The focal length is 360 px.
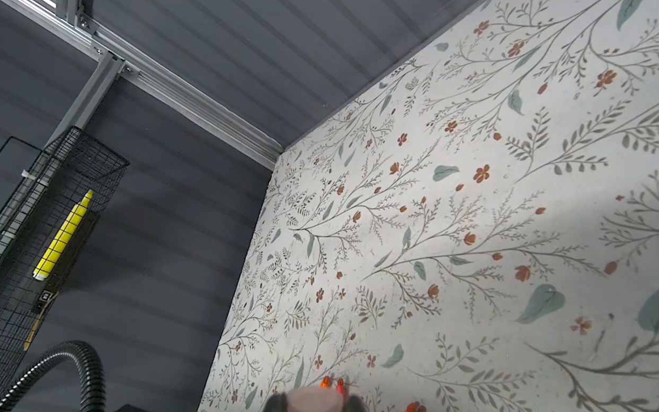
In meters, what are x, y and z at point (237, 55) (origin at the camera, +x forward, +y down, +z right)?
(0.660, -0.260, -0.172)

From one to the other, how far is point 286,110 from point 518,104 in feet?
1.670

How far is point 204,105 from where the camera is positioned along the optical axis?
77.4 cm

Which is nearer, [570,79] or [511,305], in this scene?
[511,305]

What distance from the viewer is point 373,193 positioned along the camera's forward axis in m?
0.458

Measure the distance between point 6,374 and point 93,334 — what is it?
0.114 meters

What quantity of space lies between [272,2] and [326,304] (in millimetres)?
435

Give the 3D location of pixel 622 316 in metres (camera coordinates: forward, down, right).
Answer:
(0.209, 0.059, 0.167)

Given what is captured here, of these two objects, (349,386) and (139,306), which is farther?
(139,306)

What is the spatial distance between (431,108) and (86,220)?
1.552 ft

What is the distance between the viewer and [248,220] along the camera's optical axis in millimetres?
792

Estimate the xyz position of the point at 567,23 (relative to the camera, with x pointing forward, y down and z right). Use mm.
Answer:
(331, -153, 213)

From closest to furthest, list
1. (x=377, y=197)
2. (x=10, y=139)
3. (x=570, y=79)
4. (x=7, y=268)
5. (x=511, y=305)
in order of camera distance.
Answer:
(x=511, y=305), (x=570, y=79), (x=377, y=197), (x=7, y=268), (x=10, y=139)

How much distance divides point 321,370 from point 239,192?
49.4cm

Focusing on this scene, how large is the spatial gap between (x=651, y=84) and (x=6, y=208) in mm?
771

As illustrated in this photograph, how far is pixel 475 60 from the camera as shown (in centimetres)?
41.0

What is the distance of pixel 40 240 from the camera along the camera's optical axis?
55.0cm

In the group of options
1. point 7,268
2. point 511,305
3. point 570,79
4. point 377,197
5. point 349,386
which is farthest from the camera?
point 7,268

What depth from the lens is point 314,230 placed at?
1.765 feet

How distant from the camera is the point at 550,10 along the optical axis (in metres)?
0.353

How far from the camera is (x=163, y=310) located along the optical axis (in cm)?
64.1

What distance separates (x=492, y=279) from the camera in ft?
0.918

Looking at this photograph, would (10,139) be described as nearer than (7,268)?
No
